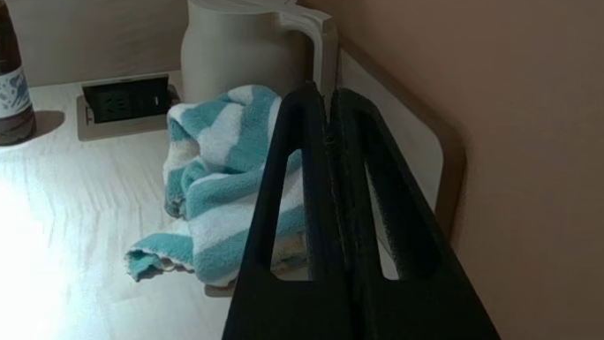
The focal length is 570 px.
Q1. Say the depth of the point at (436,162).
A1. 438 millimetres

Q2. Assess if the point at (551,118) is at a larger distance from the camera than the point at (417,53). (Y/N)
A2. N

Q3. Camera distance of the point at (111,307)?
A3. 479 millimetres

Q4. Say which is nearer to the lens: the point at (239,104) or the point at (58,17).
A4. the point at (239,104)

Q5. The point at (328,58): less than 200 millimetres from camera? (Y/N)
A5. N

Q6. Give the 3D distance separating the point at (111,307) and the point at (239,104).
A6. 206 millimetres

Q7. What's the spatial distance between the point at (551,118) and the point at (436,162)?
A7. 103 millimetres

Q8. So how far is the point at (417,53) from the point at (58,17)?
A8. 539 millimetres

